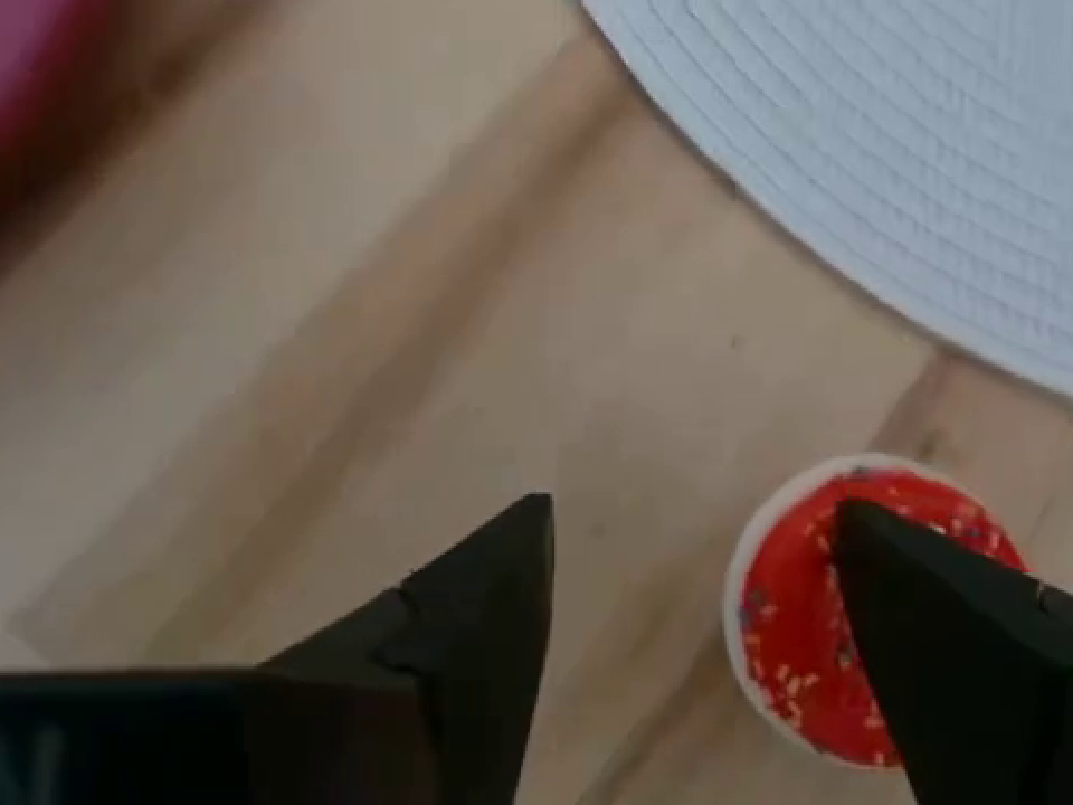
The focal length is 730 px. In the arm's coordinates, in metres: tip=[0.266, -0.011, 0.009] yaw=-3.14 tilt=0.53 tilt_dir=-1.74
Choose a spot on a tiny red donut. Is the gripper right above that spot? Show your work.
Tiny red donut: at (799, 631)
Going straight down, the gripper lands at: (680, 537)
Offset right in the image ≈ 0.014 m
Offset up in the image ≈ -0.014 m
Image right, in the arm's axes = (cos(yaw), sin(yaw)) = (cos(-3.14), sin(-3.14)) = (-1.000, -0.002)
Image up, in the arm's axes = (-sin(yaw), cos(yaw)) = (0.002, -1.000)
Move = offset right × image right + offset up × image up = 0.014 × (-1.000, -0.002) + (-0.014) × (0.002, -1.000) = (-0.014, 0.014) m
Goal = tip + move = (0.266, -0.011) + (-0.014, 0.014) = (0.252, 0.003) m
Distance to move = √((-0.014)² + 0.014²) = 0.01980 m
Lined up (within 0.02 m)? 0.01980 < 0.02, so yes
